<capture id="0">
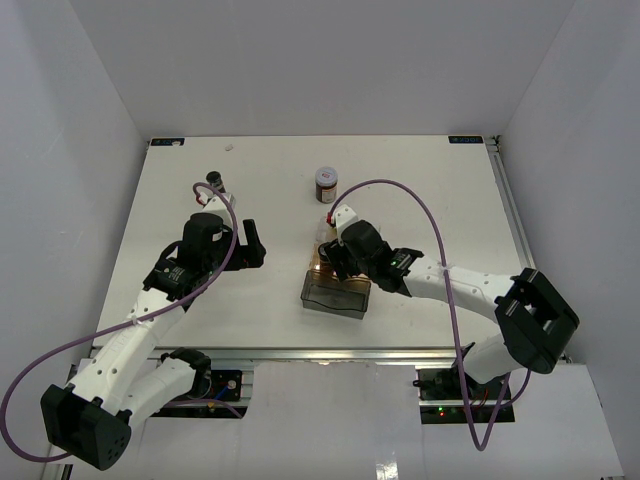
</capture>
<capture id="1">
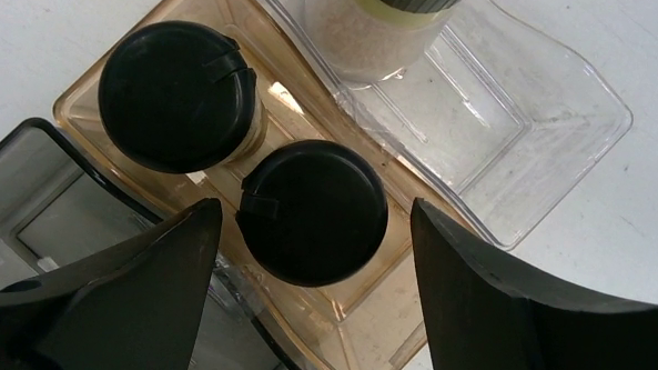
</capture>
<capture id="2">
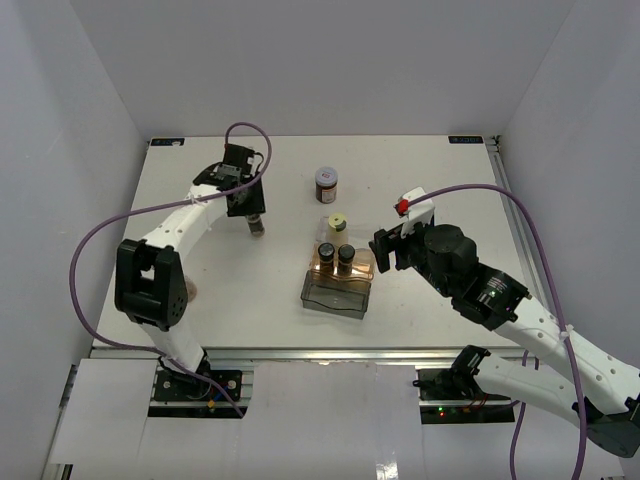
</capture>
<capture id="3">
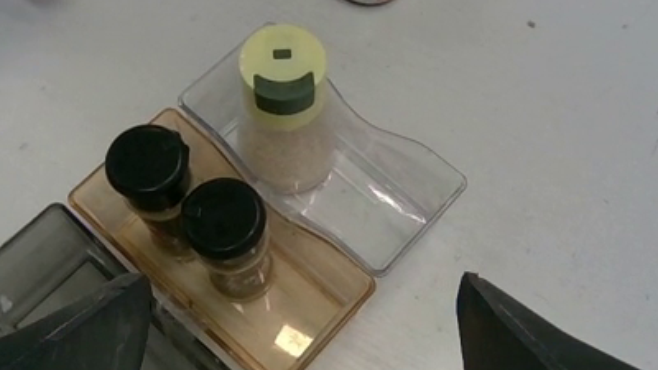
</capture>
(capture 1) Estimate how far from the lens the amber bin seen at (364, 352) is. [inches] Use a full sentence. The amber bin seen at (364, 352) lies at roughly 7.4 inches from the camera.
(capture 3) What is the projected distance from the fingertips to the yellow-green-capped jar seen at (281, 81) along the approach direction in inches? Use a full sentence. Along the gripper's pointing direction, the yellow-green-capped jar seen at (281, 81) lies ahead of the fingertips by 7.2 inches.
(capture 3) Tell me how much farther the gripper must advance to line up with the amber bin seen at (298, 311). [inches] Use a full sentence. Along the tool axis, the amber bin seen at (298, 311) sits beyond the tool tip by 5.0 inches.
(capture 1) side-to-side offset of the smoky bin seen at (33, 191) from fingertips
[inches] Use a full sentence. The off-center distance of the smoky bin seen at (33, 191) from the gripper centerline is 5.2 inches left.
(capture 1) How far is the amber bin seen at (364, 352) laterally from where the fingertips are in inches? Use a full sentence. Laterally, the amber bin seen at (364, 352) lies away from the gripper tips by 0.8 inches right.
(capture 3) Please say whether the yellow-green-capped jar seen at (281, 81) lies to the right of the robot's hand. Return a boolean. false
